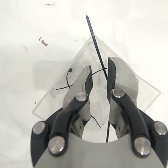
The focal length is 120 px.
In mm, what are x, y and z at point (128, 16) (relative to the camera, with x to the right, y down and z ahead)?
(53, -80, 122)

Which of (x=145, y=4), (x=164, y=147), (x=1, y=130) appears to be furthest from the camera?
(x=1, y=130)

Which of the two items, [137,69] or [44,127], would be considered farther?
[137,69]

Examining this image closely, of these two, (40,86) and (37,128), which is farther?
(40,86)

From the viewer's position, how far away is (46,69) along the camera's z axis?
0.140 m

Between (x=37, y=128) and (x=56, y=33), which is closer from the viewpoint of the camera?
(x=37, y=128)

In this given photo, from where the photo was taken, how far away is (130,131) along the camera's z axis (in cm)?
6.8

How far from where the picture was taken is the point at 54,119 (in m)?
0.084

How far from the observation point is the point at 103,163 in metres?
0.056

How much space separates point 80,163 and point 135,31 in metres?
0.138

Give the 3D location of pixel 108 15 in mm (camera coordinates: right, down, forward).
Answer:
(29, -79, 121)

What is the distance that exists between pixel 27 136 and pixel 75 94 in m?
0.116

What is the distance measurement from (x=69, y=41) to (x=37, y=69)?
0.165ft

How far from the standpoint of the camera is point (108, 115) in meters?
0.162

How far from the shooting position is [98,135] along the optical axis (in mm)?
171

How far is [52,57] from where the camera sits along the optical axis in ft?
0.445

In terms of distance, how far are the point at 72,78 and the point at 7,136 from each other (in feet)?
0.387

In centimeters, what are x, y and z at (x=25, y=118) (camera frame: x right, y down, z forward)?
(-7.3, 4.3, 16.0)

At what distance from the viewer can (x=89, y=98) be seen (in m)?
0.153

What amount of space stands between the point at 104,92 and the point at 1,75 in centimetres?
12.5

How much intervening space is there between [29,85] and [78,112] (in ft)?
0.296

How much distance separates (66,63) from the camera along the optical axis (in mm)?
138

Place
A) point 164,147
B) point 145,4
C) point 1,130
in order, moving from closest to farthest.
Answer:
point 164,147 < point 145,4 < point 1,130
